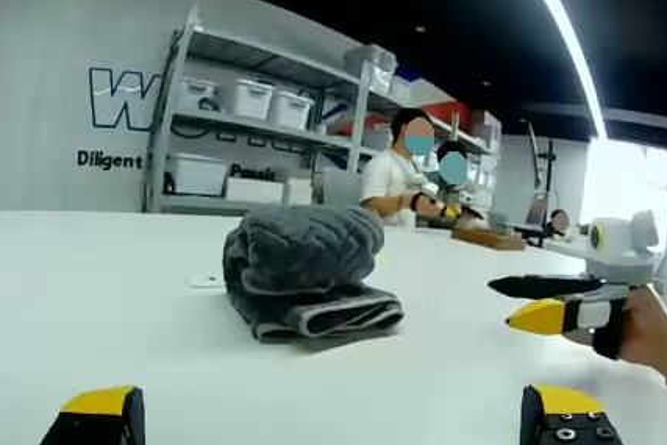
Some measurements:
**Must the wooden block at (483, 238) go left or right to be in the horizontal centre of the picture?**
left

**Toward which side of the frame must the wooden block at (483, 238) be moved to get to the dark grey plush towel at (299, 261)? Say left or right.**
left

**If the wooden block at (483, 238) were pushed to the dark grey plush towel at (299, 261), would it move closer to the viewer or farther from the viewer?**
closer

**With the gripper camera view in mind, would the dark grey plush towel at (299, 261) be wider than 6.8 cm?**
Yep.

